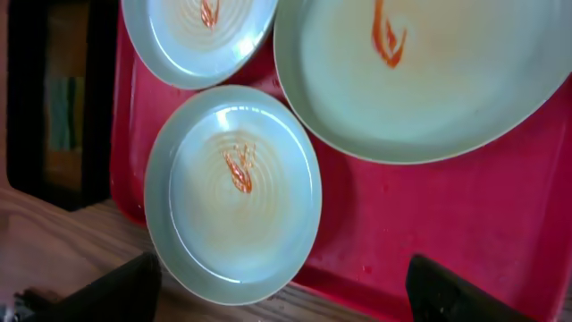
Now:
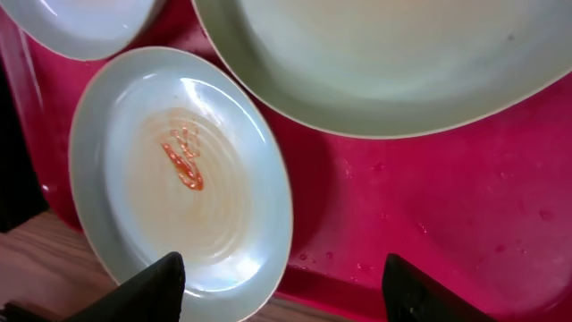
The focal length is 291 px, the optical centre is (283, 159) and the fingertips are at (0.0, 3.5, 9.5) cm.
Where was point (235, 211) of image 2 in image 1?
[273, 212]
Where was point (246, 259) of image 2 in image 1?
[273, 253]
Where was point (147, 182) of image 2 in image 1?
[205, 183]
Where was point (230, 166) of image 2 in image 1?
[275, 177]
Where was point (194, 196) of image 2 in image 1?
[242, 197]
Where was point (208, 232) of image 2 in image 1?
[247, 226]
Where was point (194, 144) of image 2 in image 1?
[250, 157]
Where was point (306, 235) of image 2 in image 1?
[324, 240]
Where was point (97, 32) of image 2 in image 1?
[196, 71]
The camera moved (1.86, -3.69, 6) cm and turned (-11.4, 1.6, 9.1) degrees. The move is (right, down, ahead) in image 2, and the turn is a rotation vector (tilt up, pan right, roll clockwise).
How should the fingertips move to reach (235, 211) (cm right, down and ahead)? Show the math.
Match in image 1: (273, 212)
Lens distortion: small
Corrected for the turn = (273, 212) rotated by (11.4, -1.6, -9.1) degrees = (269, 155)
Disparity in y = 155 - 211 = -56 px
Pixels from centre = 155 - 159 = -4 px
Depth = (focal length * move down - pixels from centre * move ahead) / disparity = (291 * (-3.69) - (-4) * 6) / (-56) = (-1073.79 - (-24)) / (-56) = -1049.79 / (-56) = 18.7 cm
Right of the camera = (x - centre x) * depth / focal length = (235 - 283) * 18.7 / 291 = -3.1 cm
Down from the camera = (y - centre y) * depth / focal length = (211 - 159) * 18.7 / 291 = 3.3 cm
Offset = (right, down, depth) - fingertips = (-3.1, 3.3, 18.7) - (0.0, 3.5, 9.5) = (-3.1, -0.2, 9.2) cm
Would closing now pinch that exact spot? no
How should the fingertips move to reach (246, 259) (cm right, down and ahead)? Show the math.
Match in image 1: (273, 253)
Lens distortion: small
Corrected for the turn = (273, 253) rotated by (11.4, -1.6, -9.1) degrees = (275, 193)
Disparity in y = 193 - 259 = -66 px
Pixels from centre = 193 - 159 = 34 px
Depth = (focal length * move down - pixels from centre * move ahead) / disparity = (291 * (-3.69) - 34 * 6) / (-66) = (-1073.79 - 204) / (-66) = -1277.79 / (-66) = 19.4 cm
Right of the camera = (x - centre x) * depth / focal length = (246 - 283) * 19.4 / 291 = -2.5 cm
Down from the camera = (y - centre y) * depth / focal length = (259 - 159) * 19.4 / 291 = 6.7 cm
Offset = (right, down, depth) - fingertips = (-2.5, 6.7, 19.4) - (0.0, 3.5, 9.5) = (-2.5, 3.2, 9.9) cm
Would closing now pinch that exact spot? no
